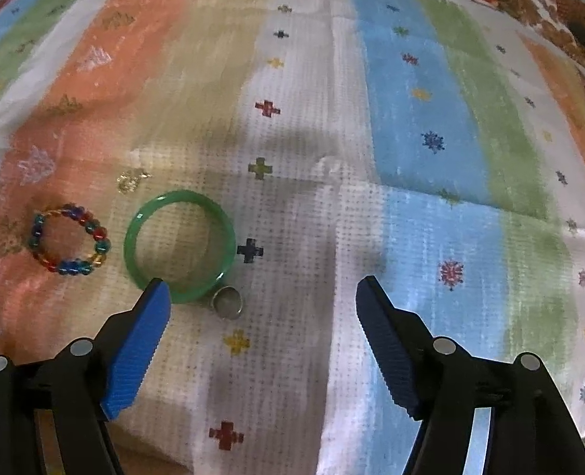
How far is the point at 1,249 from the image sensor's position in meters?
0.165

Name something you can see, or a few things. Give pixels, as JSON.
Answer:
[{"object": "bead bracelet", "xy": [70, 246]}, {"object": "ring", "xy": [228, 302]}]

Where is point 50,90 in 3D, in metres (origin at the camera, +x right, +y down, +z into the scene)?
(-0.236, -0.139, 0.221)

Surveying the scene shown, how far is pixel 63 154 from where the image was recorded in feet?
0.660

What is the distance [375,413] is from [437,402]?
0.419ft

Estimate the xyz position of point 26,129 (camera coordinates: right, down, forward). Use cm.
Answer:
(-23.9, -9.1, 20.1)

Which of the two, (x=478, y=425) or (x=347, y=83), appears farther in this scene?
(x=347, y=83)

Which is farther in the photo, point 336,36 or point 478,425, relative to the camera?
point 336,36

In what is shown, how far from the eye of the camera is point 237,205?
0.204 metres

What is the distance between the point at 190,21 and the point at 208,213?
0.230m

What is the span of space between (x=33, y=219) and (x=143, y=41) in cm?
20.7

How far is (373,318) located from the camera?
10.4 cm

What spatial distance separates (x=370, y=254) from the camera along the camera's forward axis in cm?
20.1

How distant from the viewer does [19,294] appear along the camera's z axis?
0.160 m

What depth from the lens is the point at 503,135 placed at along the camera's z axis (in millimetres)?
267

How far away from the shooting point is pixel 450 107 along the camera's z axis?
0.267 m

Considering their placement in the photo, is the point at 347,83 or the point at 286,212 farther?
the point at 347,83

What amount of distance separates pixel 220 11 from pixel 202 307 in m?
0.307
